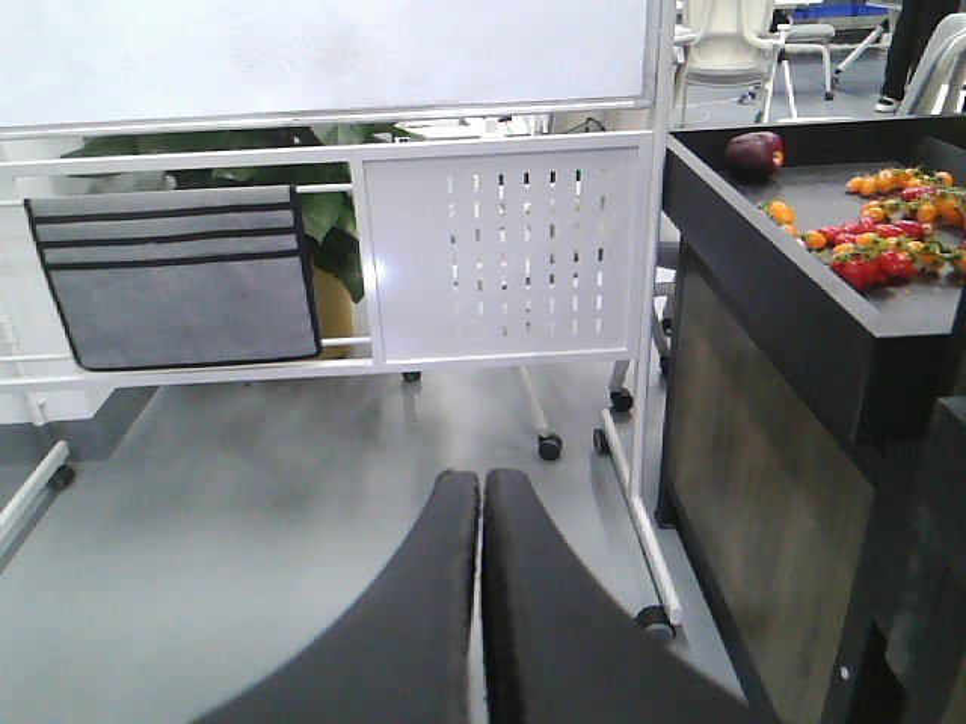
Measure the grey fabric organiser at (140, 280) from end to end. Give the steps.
Physical size ~ 40.5 cm
Endpoints: (50, 285), (309, 271)
Size in pixels = sqrt((309 - 50)**2 + (285 - 271)**2) = 259 px
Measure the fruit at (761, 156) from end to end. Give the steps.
Physical size ~ 9.0 cm
Endpoints: (723, 156), (784, 156)
Size in pixels = 784 - 723 = 61 px
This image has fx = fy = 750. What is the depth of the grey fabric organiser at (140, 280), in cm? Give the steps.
Distance from the camera = focal length * physical size / size in pixels = 750 * 40.5 / 259 = 117.3 cm
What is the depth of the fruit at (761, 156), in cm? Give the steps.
Distance from the camera = focal length * physical size / size in pixels = 750 * 9.0 / 61 = 110.7 cm
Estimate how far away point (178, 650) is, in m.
1.275
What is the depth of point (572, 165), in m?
1.125
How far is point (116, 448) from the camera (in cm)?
182.0
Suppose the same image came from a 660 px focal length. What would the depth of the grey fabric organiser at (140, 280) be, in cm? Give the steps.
Distance from the camera = focal length * physical size / size in pixels = 660 * 40.5 / 259 = 103.2 cm
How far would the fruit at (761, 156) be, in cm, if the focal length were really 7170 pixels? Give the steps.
Distance from the camera = focal length * physical size / size in pixels = 7170 * 9.0 / 61 = 1057.9 cm
